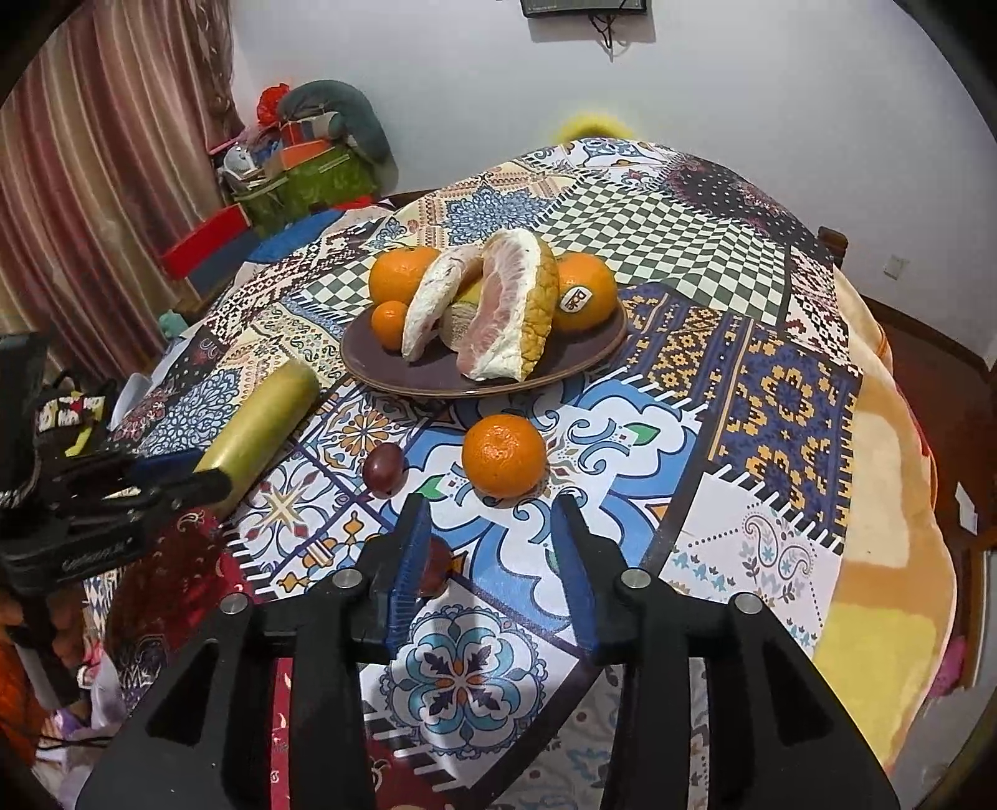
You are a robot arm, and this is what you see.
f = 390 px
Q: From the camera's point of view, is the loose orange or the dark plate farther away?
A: The dark plate
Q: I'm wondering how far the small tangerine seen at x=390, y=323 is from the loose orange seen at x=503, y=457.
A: Approx. 131mm
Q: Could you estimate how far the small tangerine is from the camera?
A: Approx. 237mm
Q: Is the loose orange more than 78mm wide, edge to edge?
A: Nope
